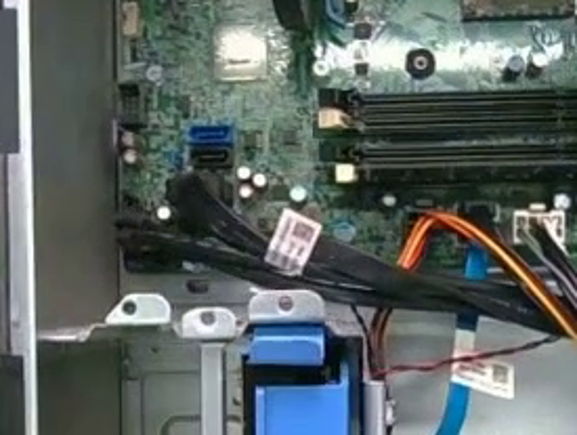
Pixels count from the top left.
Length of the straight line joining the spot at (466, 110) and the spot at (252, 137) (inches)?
3.3
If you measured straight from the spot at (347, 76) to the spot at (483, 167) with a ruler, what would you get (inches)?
2.6
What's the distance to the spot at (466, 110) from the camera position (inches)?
12.9
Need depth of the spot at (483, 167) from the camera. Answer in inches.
12.4
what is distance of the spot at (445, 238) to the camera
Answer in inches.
12.2
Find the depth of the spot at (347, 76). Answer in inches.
13.3
